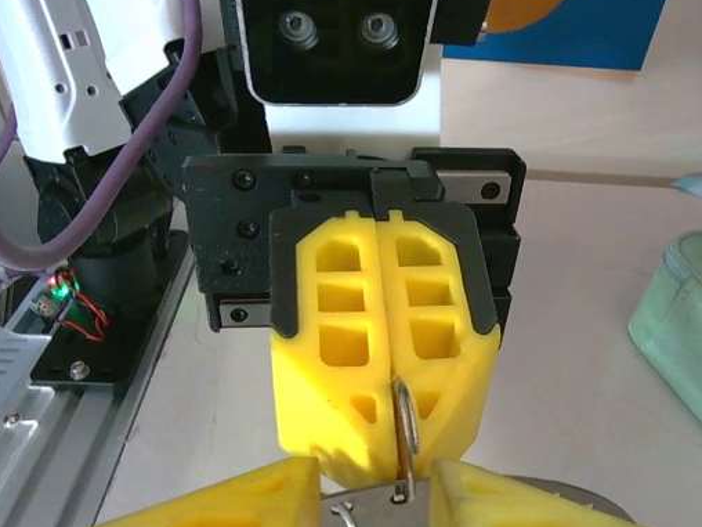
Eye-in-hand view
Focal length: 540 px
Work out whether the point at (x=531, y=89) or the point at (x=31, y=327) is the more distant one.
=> The point at (x=531, y=89).
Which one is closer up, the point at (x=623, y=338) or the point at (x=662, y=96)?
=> It's the point at (x=623, y=338).
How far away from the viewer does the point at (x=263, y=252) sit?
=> Its depth is about 16.1 centimetres.
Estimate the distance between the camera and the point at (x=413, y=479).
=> Estimated at 9.4 centimetres.
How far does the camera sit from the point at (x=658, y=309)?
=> About 41.7 centimetres from the camera.
